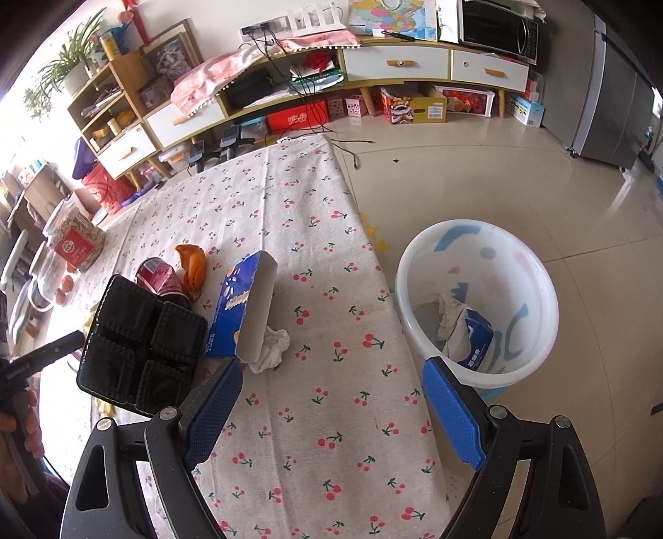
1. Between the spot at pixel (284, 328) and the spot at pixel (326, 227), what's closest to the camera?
The spot at pixel (284, 328)
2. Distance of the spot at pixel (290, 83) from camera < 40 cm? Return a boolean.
False
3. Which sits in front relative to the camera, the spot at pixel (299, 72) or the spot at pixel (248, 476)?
The spot at pixel (248, 476)
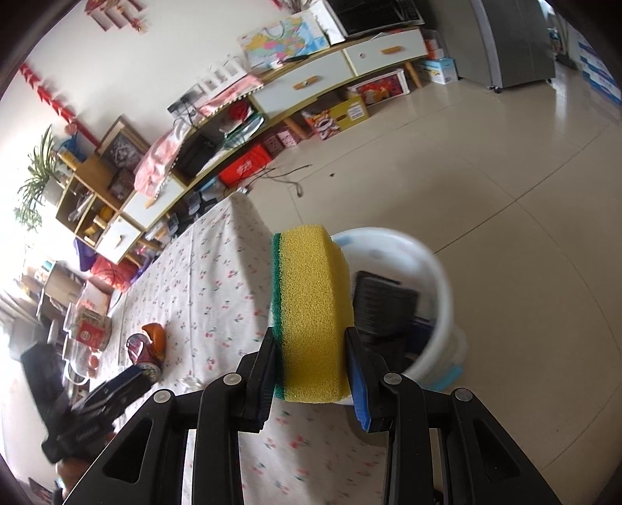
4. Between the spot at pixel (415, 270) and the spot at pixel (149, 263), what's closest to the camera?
The spot at pixel (415, 270)
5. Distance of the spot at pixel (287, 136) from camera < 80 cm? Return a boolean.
False
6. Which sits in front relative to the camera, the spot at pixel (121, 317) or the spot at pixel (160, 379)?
The spot at pixel (160, 379)
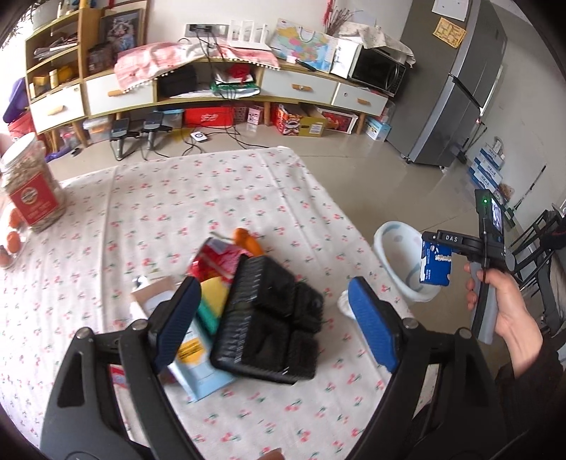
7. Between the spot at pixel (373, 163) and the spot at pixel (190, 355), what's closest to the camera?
The spot at pixel (190, 355)
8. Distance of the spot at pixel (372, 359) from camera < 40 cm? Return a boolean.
True
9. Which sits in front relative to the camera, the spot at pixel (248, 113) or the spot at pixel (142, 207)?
The spot at pixel (142, 207)
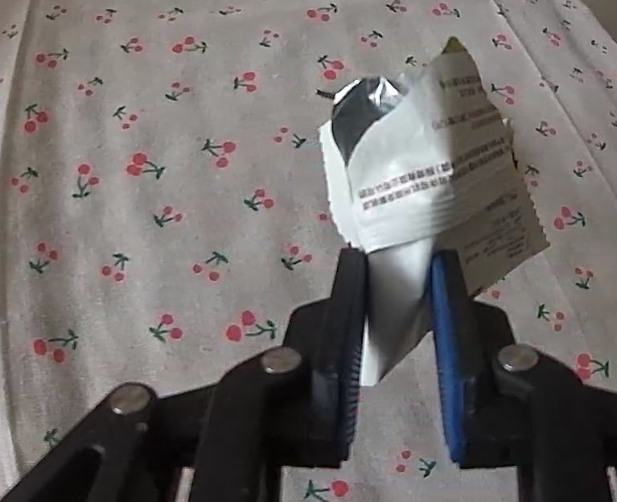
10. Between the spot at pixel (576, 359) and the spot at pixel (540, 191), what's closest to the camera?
The spot at pixel (576, 359)
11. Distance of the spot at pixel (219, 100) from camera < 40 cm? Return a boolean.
True
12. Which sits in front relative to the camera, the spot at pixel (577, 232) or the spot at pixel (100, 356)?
The spot at pixel (100, 356)
